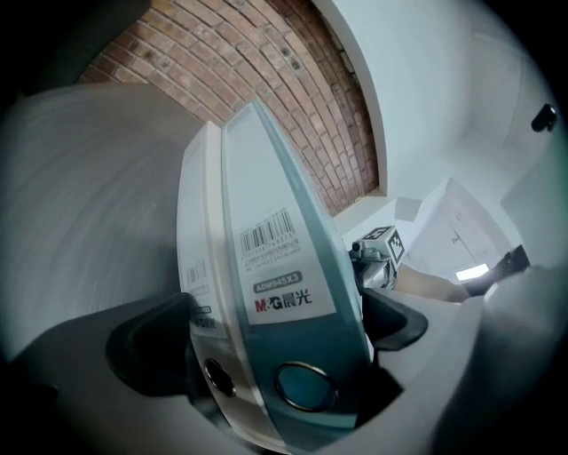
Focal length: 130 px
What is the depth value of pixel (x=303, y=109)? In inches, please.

19

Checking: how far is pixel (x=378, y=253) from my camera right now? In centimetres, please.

21

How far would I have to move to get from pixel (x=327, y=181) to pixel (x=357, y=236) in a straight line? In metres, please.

0.64

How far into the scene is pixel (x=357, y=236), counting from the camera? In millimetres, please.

1131

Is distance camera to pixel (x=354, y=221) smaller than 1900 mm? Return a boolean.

True

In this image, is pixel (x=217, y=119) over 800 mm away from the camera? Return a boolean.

False

